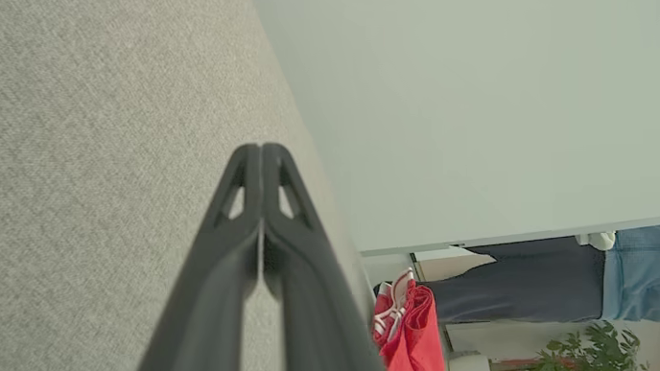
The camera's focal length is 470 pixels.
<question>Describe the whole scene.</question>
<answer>A dark two-fingered gripper points into the view beside a beige, fabric-like textured surface, with a plain pale panel filling the upper right. The view appears tilted sideways, and at the lower right there is someone in dark trousers and a blue top, along with red fabric and a leafy green plant.</answer>
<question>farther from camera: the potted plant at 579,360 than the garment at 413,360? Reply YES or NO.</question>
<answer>YES.</answer>
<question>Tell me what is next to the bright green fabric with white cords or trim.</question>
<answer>The fabric with white cords or trim is red, not green, and it is next to dark trousers.</answer>
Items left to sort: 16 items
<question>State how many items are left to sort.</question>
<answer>16 items</answer>
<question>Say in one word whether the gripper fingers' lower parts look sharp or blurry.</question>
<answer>Blurry</answer>
